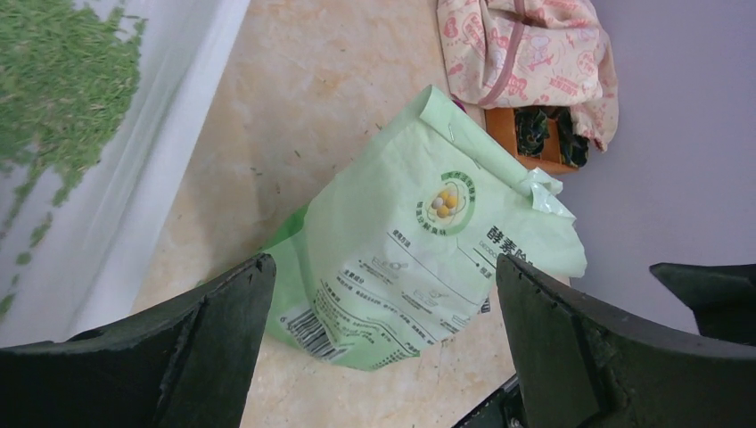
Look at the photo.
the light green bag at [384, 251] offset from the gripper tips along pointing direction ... 0.071m
